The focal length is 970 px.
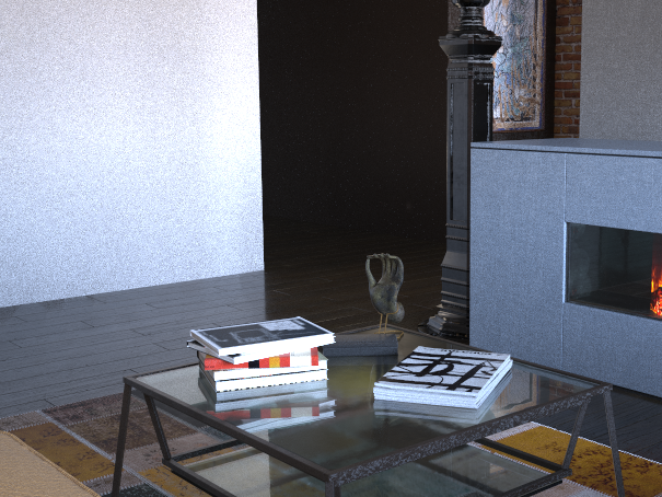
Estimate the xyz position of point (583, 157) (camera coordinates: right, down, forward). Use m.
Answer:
(0.89, -0.32, 3.34)

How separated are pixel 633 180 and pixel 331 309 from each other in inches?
75.5

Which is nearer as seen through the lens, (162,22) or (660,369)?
(660,369)

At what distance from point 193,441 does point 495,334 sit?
1376mm

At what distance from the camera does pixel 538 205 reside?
354 centimetres

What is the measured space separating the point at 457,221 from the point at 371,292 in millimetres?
1707

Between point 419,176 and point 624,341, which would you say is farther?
point 419,176

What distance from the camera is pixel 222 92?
5.53 metres

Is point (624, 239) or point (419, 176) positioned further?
point (419, 176)

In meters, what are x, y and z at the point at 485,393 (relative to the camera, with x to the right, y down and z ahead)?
(0.32, 0.30, 1.98)

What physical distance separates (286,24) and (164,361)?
15.5 ft

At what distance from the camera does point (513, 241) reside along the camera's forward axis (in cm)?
366

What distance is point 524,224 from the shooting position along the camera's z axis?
3.60m

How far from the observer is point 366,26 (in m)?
7.19

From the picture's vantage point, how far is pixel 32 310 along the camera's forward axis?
4853 millimetres

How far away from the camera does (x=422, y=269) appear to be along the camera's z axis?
18.8 feet

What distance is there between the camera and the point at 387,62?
23.1ft

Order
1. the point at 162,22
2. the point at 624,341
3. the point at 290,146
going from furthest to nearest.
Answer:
1. the point at 290,146
2. the point at 162,22
3. the point at 624,341

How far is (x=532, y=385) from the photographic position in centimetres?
205

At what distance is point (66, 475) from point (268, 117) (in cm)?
675

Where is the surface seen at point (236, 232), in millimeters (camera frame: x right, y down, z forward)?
(-540, -92, 5693)

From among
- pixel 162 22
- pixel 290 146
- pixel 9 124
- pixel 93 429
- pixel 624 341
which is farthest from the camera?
pixel 290 146

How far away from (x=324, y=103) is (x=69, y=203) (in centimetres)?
305
